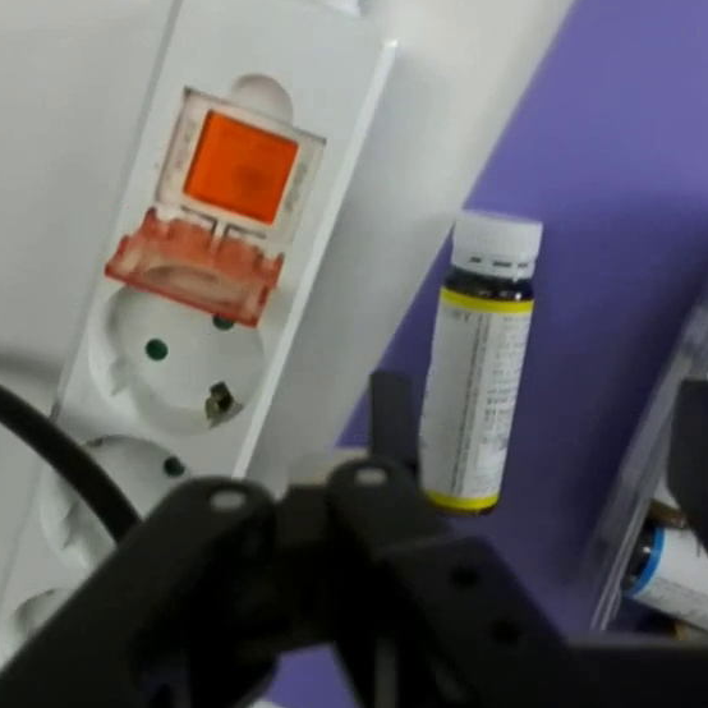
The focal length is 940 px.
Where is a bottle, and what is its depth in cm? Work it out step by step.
Pixel: (484, 306)
Edge pixels: (430, 356), (520, 371)
Apparent span = √((520 - 430)² + (371 - 356)²) = 91 px
True span ≈ 2.3 cm
Distance = focal length × true span / apparent span = 940 × 2.3 / 91 = 23.8 cm
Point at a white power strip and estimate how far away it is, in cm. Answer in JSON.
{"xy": [275, 63], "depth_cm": 20.0}
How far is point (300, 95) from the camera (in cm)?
20.2
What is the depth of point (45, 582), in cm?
23.5
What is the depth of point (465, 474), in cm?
24.2
